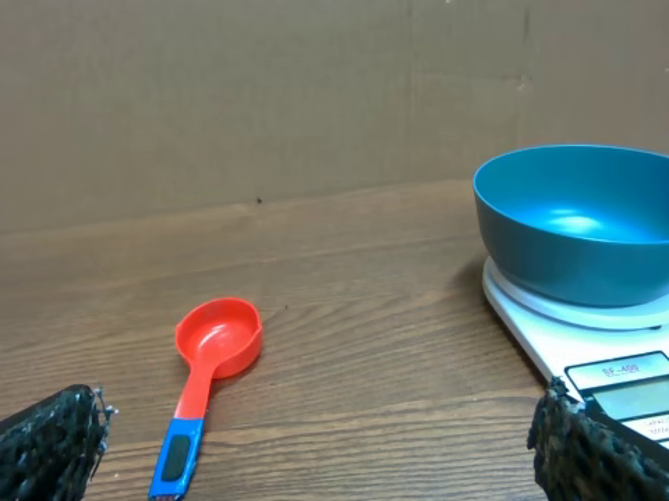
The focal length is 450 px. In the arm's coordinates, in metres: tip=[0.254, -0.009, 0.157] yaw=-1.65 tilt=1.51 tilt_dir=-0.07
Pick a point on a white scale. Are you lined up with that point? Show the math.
White scale: pixel (659, 361)
Spot straight below the gripper: below the image
Error right in the image ≈ 0.201 m
Error up in the image ≈ 0.145 m
Image right, in the arm's axes = (cos(yaw), sin(yaw)) = (cos(-1.65), sin(-1.65)) = (-0.079, -0.997)
Image up, in the arm's axes = (-sin(yaw), cos(yaw)) = (0.997, -0.079)
Move = error right · image right + error up · image up = 0.201 · (-0.079, -0.997) + 0.145 · (0.997, -0.079) = (0.129, -0.212) m
Target = tip + move = (0.254, -0.009) + (0.129, -0.212) = (0.383, -0.221) m
Distance to move = √(0.129² + (-0.212)²) = 0.248 m
Lined up (within 0.02 m)? 0.248 ≥ 0.02, so no
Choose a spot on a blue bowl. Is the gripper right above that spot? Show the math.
Blue bowl: pixel (609, 220)
Spot straight below the gripper: below the image
Error right in the image ≈ 0.235 m
Error up in the image ≈ 0.282 m
Image right, in the arm's axes = (cos(yaw), sin(yaw)) = (cos(-1.65), sin(-1.65)) = (-0.079, -0.997)
Image up, in the arm's axes = (-sin(yaw), cos(yaw)) = (0.997, -0.079)
Move = error right · image right + error up · image up = 0.235 · (-0.079, -0.997) + 0.282 · (0.997, -0.079) = (0.263, -0.257) m
Target = tip + move = (0.254, -0.009) + (0.263, -0.257) = (0.517, -0.266) m
Distance to move = √(0.263² + (-0.257)²) = 0.368 m
Lined up (within 0.02 m)? 0.368 ≥ 0.02, so no
